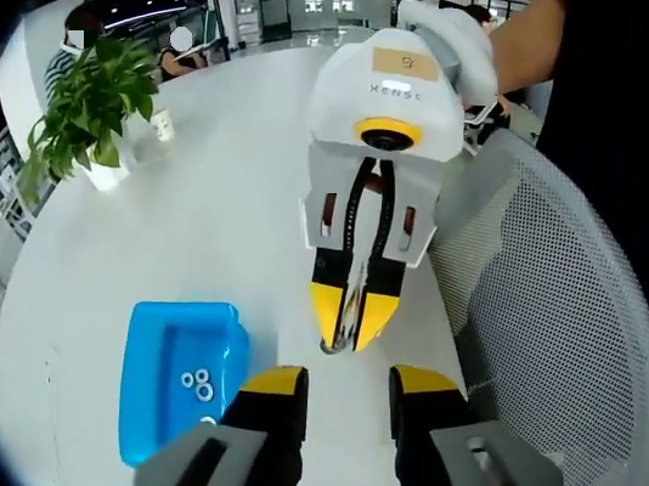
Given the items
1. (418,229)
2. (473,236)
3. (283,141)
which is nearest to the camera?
(418,229)

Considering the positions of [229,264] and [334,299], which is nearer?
[334,299]

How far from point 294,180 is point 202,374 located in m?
0.287

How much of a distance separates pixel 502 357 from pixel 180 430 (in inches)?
12.74

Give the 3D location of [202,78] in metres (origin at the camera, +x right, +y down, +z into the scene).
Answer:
(-0.622, -0.813, 0.972)

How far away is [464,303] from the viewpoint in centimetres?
24.7

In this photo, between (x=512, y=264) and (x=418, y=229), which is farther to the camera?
(x=512, y=264)

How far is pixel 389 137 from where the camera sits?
0.094 metres

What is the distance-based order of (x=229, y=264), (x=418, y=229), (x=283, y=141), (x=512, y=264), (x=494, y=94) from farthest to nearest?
(x=283, y=141), (x=229, y=264), (x=512, y=264), (x=418, y=229), (x=494, y=94)

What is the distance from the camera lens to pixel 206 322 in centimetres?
21.8

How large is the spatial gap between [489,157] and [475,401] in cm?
25.9

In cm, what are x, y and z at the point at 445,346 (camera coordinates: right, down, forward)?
(11.5, 10.0, 21.2)

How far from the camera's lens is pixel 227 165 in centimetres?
41.7

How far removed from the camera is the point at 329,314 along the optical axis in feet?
0.515

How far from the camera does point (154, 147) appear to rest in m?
0.522

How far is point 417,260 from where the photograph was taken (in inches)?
5.79

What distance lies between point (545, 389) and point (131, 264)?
1.680ft

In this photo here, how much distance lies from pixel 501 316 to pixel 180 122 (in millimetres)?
836

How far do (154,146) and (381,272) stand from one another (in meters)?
0.667

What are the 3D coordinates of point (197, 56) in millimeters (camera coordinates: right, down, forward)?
(-1148, -1623, 1589)

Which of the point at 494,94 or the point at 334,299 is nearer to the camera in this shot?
the point at 494,94

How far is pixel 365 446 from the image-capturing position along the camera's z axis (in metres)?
0.164

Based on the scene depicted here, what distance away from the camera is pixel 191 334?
0.768 ft
